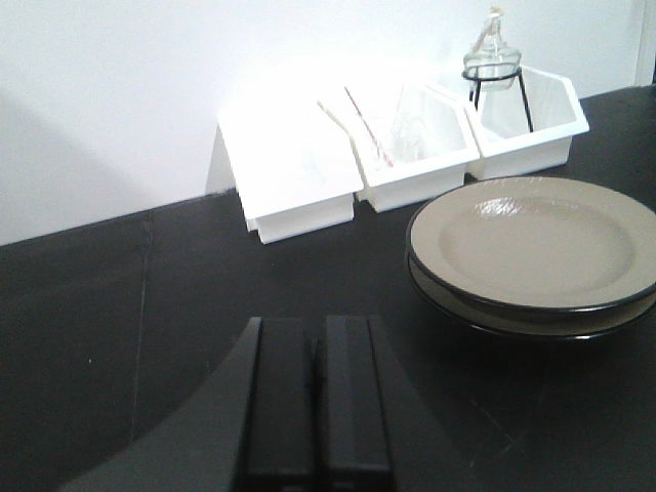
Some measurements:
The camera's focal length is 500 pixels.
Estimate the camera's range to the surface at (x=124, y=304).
approximately 60.2 cm
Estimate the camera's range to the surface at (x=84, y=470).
approximately 40.9 cm
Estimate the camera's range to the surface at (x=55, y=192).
approximately 78.0 cm
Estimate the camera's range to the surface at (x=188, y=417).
approximately 8.3 cm
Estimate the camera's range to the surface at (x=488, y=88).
approximately 71.6 cm
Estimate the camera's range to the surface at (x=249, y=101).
approximately 79.3 cm
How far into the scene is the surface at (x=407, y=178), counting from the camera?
approximately 66.3 cm
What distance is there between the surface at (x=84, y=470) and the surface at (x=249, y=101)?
approximately 55.2 cm
